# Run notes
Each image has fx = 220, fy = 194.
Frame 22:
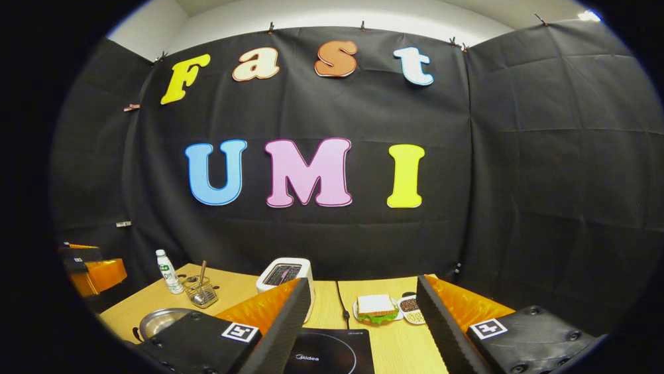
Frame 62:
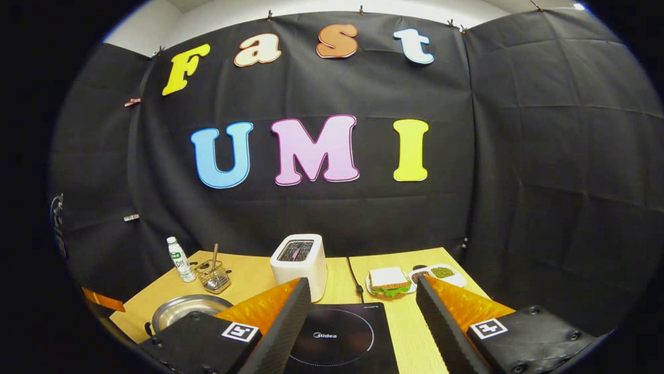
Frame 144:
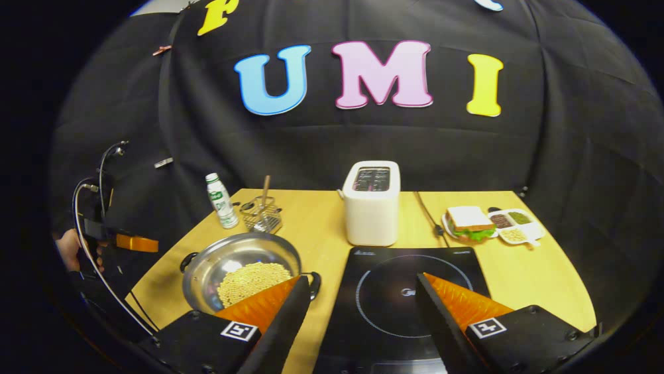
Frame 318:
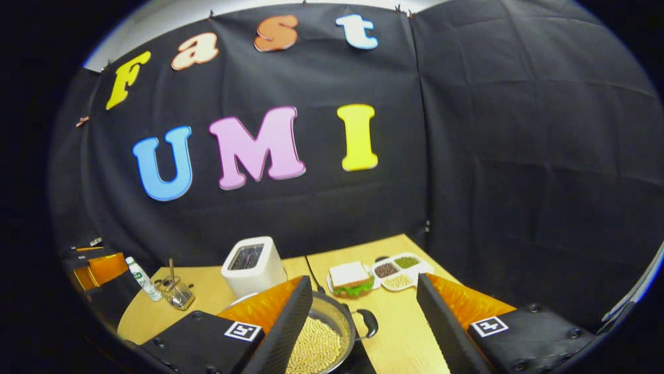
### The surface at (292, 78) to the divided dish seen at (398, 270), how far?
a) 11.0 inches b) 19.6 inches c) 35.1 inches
c)

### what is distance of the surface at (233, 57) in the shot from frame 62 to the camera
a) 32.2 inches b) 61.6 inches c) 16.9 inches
a)

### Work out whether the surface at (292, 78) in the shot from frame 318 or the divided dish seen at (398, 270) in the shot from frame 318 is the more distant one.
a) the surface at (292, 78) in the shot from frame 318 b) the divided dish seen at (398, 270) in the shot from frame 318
a)

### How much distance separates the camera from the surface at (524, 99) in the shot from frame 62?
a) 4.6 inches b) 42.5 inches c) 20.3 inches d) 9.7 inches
c)

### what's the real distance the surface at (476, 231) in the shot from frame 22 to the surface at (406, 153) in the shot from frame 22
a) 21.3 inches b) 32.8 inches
a)

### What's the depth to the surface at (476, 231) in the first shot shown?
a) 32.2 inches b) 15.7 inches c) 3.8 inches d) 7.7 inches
a)

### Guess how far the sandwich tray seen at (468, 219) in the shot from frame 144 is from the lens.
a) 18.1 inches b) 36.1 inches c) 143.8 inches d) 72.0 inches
a)

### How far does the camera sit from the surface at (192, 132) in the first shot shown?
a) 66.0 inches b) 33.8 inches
b)

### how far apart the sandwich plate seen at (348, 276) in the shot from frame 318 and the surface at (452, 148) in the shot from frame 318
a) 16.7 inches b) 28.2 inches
b)

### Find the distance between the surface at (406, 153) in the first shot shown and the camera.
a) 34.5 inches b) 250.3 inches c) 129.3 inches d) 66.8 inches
a)

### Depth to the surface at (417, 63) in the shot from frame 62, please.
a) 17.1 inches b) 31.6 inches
b)

